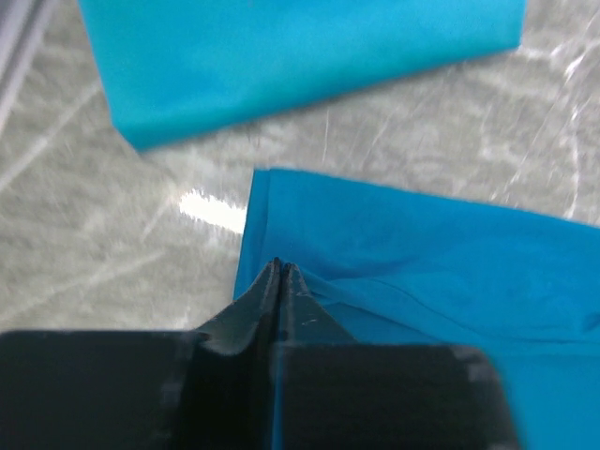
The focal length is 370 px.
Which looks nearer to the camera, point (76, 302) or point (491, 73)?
point (76, 302)

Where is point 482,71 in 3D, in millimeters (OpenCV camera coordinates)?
(122, -103, 241)

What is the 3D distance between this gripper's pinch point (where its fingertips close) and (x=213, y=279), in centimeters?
7.6

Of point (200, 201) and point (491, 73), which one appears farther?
point (491, 73)

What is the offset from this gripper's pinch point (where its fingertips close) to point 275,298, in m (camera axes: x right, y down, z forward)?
(-0.001, 0.003, -0.045)

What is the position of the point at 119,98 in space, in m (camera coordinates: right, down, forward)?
(-0.091, -0.065, 0.184)

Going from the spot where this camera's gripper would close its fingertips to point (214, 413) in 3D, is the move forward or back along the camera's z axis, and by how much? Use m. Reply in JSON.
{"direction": "back", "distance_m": 0.102}

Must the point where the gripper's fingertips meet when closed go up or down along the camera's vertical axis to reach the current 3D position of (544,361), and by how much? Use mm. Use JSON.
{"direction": "down", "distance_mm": 67}

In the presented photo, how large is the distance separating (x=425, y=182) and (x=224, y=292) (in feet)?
0.46

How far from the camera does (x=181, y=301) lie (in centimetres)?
20.8

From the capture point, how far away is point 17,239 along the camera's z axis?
7.85 inches

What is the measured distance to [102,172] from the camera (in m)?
0.21

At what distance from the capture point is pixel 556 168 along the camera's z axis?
243mm

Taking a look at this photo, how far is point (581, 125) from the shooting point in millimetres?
248

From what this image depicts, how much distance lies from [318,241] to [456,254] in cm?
8.5

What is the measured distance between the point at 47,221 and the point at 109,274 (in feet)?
0.15

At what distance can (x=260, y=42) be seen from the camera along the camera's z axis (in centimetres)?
19.3

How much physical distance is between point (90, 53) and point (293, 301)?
0.666 ft

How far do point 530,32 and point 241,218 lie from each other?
0.765 feet

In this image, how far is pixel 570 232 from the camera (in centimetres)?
23.3

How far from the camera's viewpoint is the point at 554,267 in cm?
23.1

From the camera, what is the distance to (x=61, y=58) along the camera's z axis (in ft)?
0.69

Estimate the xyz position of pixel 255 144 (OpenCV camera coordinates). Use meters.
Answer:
(-0.026, -0.049, 0.219)

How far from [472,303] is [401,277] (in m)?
0.05
